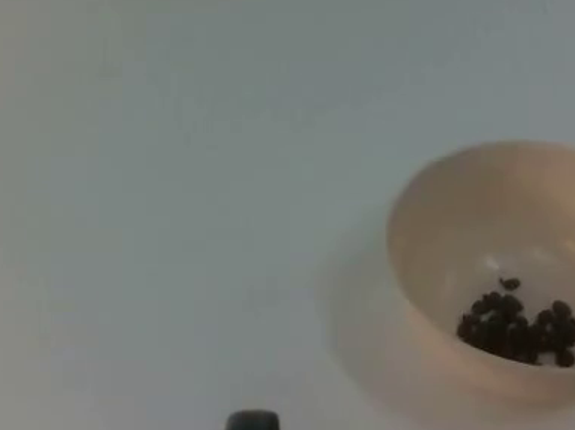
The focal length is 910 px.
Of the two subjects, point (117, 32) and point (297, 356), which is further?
point (117, 32)

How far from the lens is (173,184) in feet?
1.88

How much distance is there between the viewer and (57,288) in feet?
1.70

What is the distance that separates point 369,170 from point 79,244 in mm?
184

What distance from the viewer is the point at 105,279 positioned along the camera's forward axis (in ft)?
1.71

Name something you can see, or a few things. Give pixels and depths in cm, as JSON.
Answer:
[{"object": "bowl", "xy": [544, 270], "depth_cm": 51.0}]

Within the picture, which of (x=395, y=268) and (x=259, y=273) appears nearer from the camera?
(x=395, y=268)

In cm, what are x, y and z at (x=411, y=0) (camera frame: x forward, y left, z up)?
(70.3, -9.4, 16.3)

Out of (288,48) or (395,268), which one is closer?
(395,268)

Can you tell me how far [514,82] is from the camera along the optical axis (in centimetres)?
63.2

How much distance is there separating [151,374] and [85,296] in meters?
0.07

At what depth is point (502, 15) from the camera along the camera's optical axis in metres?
0.69

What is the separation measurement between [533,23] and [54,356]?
1.377 feet

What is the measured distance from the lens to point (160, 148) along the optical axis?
1.958 feet

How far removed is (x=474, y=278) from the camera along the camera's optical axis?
1.667 ft

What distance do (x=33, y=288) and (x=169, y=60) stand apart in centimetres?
21.8

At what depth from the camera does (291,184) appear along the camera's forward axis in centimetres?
57.1

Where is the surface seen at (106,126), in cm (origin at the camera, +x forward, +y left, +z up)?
(61.3, 12.1, 6.0)
